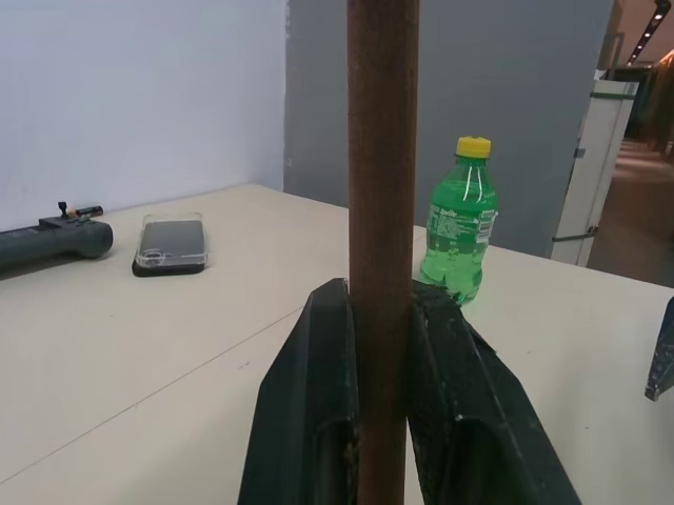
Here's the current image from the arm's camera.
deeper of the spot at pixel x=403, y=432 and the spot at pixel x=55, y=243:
spot at pixel x=55, y=243
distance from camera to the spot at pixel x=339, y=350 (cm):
6.7
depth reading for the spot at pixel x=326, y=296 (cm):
8.2
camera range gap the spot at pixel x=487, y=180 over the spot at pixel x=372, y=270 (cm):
30.0
